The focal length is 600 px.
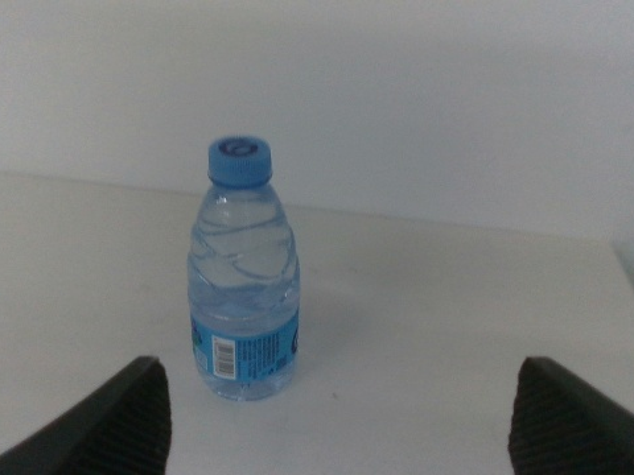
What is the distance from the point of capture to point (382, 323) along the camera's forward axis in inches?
16.88

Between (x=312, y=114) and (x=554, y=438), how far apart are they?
0.44m

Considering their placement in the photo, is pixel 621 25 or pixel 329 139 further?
pixel 329 139

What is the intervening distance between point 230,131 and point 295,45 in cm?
9.8

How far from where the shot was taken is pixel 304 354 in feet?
1.32

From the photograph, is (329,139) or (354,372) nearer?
(354,372)

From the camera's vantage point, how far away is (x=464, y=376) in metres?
0.39

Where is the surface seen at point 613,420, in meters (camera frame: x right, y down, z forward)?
(0.044, 0.027, 0.090)

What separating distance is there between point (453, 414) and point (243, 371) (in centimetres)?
13.2

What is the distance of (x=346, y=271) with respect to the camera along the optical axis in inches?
18.75

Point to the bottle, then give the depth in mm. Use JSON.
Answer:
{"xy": [243, 293], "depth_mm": 320}

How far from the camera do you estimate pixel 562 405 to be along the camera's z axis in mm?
98

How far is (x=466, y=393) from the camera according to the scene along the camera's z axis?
38.2 cm

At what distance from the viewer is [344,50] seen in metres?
0.48

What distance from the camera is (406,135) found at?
518mm

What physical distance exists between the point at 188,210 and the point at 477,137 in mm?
260

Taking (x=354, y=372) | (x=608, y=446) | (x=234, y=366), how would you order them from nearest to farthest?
(x=608, y=446) → (x=234, y=366) → (x=354, y=372)

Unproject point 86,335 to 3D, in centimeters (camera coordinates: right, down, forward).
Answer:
(-15.5, 6.6, 40.2)
